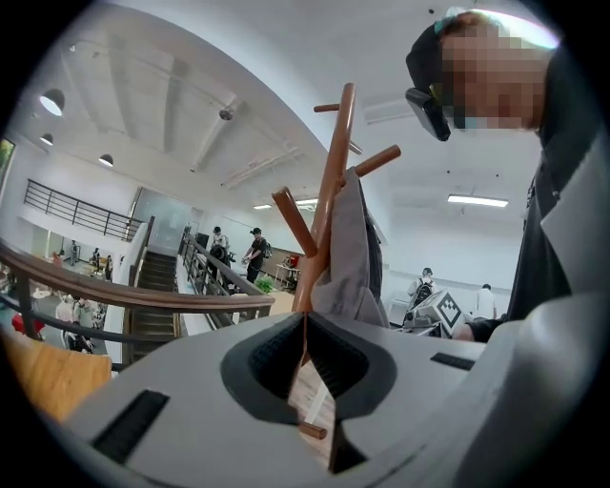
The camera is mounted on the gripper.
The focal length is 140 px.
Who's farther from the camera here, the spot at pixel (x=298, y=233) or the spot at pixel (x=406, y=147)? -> The spot at pixel (x=406, y=147)
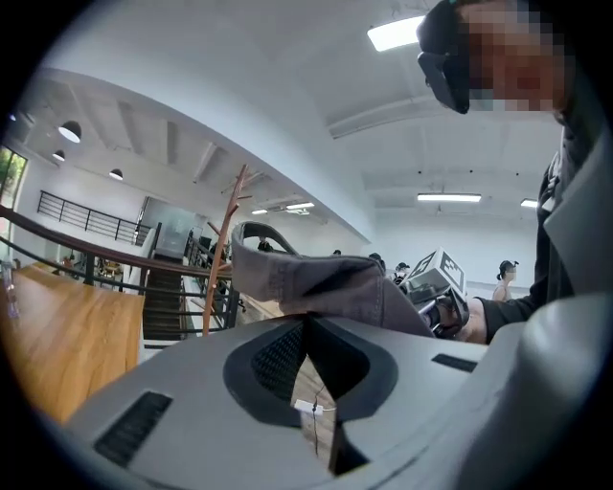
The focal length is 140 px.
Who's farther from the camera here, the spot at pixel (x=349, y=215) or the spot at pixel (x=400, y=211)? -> The spot at pixel (x=400, y=211)
